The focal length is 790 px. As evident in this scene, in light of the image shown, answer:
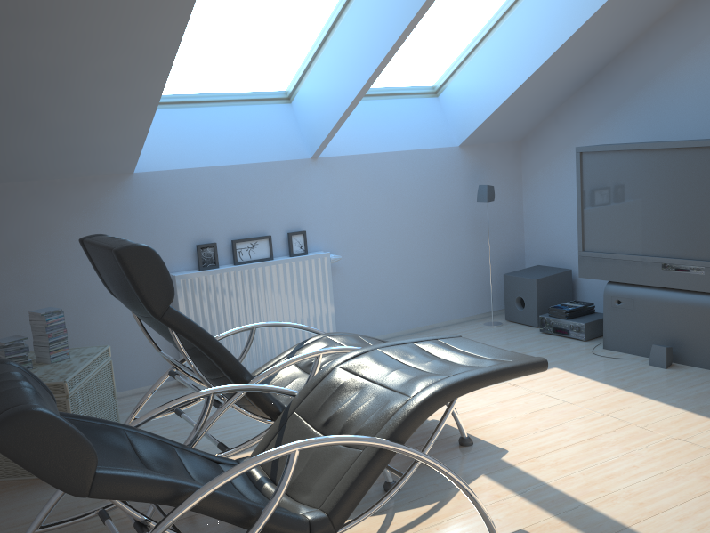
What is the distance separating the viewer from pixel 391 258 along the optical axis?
21.0 feet

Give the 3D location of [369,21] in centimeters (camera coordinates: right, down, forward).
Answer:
(9, -153, 498)

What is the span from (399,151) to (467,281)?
1301mm

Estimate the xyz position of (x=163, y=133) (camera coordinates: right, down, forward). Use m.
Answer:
(-1.33, -0.92, 5.51)

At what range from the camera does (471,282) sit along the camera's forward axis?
6.83m

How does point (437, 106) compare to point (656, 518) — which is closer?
point (656, 518)

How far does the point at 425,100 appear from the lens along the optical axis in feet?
22.0

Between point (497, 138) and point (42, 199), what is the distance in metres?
3.68

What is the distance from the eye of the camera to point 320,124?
5.73 metres

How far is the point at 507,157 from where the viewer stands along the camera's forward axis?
6891 mm

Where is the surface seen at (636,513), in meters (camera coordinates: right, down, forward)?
(1.16, 1.02, 3.21)

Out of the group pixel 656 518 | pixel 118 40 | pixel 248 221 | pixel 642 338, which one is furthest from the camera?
pixel 248 221

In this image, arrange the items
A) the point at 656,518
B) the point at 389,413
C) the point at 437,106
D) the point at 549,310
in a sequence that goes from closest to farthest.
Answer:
the point at 389,413 < the point at 656,518 < the point at 549,310 < the point at 437,106

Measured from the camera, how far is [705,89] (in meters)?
5.32

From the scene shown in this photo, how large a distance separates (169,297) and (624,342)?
11.5 ft

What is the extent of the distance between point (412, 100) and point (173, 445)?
437 cm

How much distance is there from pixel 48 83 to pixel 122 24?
567mm

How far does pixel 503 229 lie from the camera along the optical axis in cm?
694

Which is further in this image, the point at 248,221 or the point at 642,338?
the point at 248,221

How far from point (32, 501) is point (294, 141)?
3.18 m

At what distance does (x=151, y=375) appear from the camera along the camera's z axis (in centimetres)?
547

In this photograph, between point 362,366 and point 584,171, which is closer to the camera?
point 362,366

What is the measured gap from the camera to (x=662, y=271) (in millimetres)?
5224
